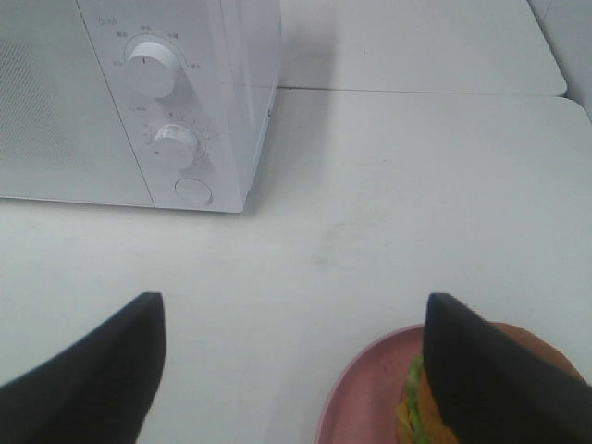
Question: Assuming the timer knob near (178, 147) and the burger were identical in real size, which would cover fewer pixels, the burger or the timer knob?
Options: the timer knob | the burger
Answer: the timer knob

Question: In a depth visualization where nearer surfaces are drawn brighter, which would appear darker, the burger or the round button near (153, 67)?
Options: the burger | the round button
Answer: the round button

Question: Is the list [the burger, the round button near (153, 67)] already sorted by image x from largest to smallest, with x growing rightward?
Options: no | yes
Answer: yes

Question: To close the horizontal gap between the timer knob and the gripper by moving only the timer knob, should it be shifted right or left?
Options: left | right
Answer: right

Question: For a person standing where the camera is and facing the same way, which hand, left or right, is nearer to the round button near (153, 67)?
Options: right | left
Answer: left

